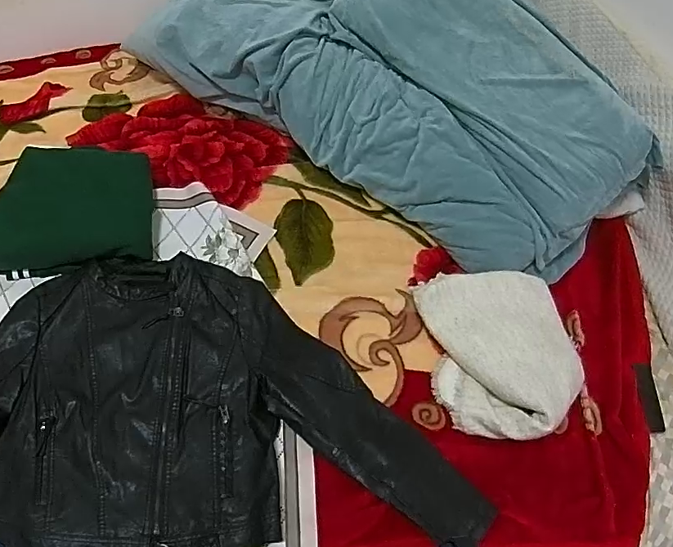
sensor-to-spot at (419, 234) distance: 992 mm
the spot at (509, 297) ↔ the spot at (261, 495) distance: 527 mm
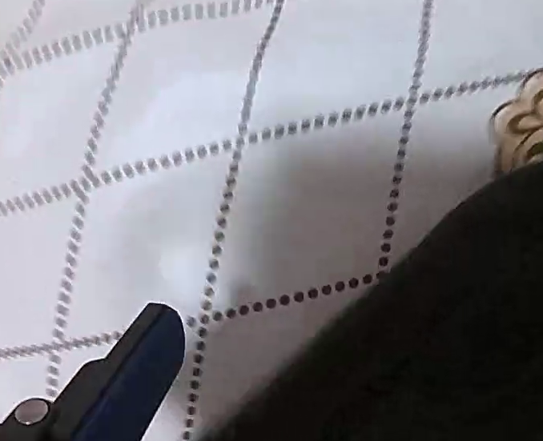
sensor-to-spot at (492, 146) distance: 192 mm
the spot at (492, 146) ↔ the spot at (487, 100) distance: 21 mm
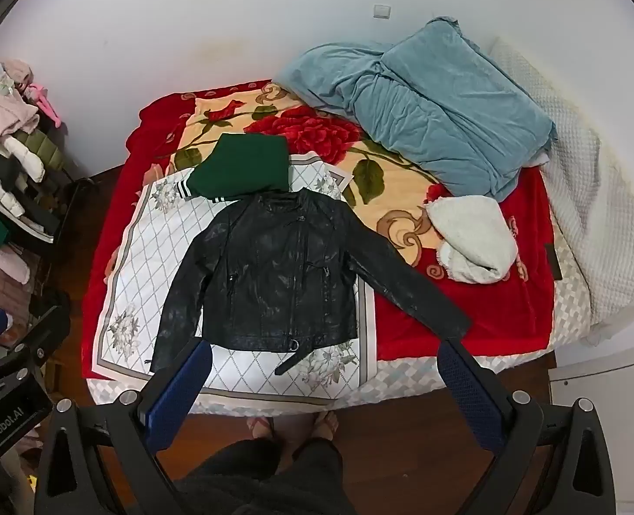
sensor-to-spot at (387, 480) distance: 827 mm
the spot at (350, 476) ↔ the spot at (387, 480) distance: 166 mm
